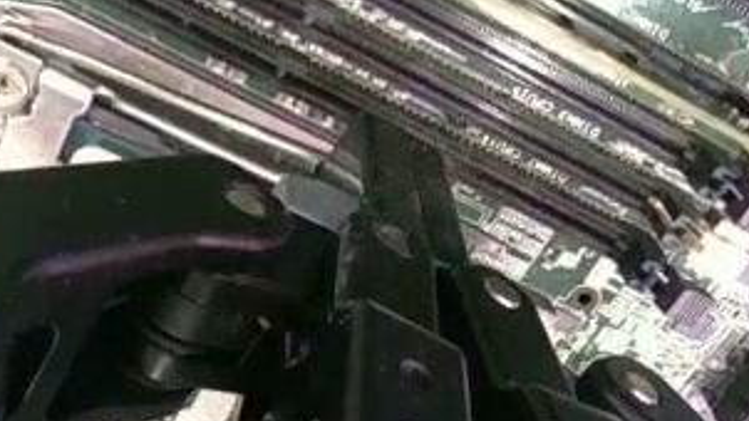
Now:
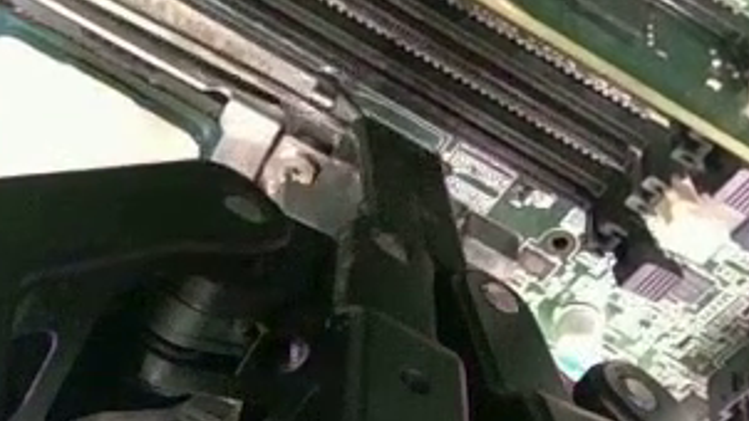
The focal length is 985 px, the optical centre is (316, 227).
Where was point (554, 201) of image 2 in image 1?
[581, 259]
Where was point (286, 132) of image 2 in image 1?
hidden
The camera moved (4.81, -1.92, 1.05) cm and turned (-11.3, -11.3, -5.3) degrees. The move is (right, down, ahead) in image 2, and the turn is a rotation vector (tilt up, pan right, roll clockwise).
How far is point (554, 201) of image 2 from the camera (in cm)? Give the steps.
Match in image 1: (581, 259)
Lens distortion: small
Corrected for the turn = (581, 259) rotated by (11.3, 11.3, 5.3) degrees = (814, 94)
Shift in x = 814 − 554 = 260 px
Pixels from centre = 814 − 316 = 498 px
Depth = (focal length × move right − pixels from centre × move ahead) / shift = (985 × 4.81 − 498 × 1.05) / 260 = (4737.85 − 522.9) / 260 = 4214.95 / 260 = 16.2 cm
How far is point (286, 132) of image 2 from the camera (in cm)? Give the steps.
Match in image 1: hidden, so can't triangulate
Depth by eye ≈ 16.2 cm
